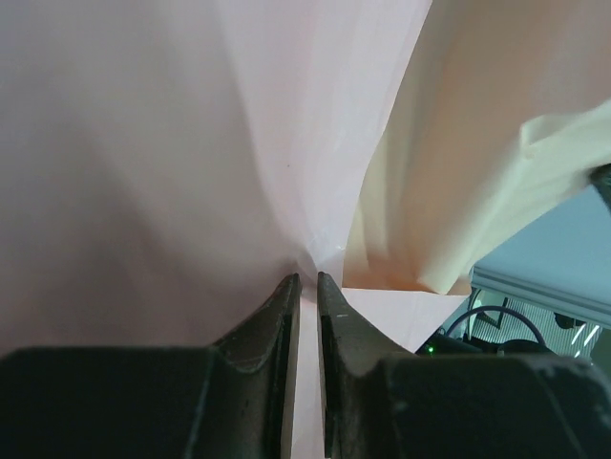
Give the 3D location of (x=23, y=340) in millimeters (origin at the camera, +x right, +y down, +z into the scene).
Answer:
(-55, 21, 71)

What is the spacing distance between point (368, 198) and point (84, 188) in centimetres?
13.0

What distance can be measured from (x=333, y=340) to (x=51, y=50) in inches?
2.97

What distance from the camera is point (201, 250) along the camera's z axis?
0.330 feet

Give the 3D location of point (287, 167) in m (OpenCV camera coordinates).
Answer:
(-0.007, -0.020, 0.121)

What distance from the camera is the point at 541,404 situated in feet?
0.100

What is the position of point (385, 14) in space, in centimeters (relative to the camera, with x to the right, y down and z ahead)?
(2.9, -8.4, 14.5)

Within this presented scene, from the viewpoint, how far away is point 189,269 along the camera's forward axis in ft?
0.325

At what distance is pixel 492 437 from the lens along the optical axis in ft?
0.095

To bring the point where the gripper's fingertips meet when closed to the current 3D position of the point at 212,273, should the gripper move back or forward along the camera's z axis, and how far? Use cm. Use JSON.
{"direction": "back", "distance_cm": 4.2}

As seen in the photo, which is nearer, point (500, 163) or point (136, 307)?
point (136, 307)

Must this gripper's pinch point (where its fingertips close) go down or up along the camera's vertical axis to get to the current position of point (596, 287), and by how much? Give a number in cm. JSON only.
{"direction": "down", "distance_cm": 7.7}

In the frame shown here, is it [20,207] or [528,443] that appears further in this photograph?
[20,207]

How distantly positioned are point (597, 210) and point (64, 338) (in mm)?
649

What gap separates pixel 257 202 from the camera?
113 millimetres

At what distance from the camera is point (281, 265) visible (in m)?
0.133

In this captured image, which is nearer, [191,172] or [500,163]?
[191,172]

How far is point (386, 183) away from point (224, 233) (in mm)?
103

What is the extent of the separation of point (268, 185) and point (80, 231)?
0.055m

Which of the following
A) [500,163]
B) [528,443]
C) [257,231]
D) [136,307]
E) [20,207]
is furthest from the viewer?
[500,163]

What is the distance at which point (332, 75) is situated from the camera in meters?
0.128

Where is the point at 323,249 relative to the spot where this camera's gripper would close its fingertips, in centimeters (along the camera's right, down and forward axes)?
(0.7, -1.1, 0.2)

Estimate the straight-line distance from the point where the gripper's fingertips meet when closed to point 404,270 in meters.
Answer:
0.069

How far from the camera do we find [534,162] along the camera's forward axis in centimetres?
16.3

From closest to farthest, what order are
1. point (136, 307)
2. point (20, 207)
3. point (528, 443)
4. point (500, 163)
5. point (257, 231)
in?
1. point (528, 443)
2. point (20, 207)
3. point (136, 307)
4. point (257, 231)
5. point (500, 163)

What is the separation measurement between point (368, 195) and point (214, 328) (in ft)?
0.322

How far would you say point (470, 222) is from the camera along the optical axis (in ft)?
0.581
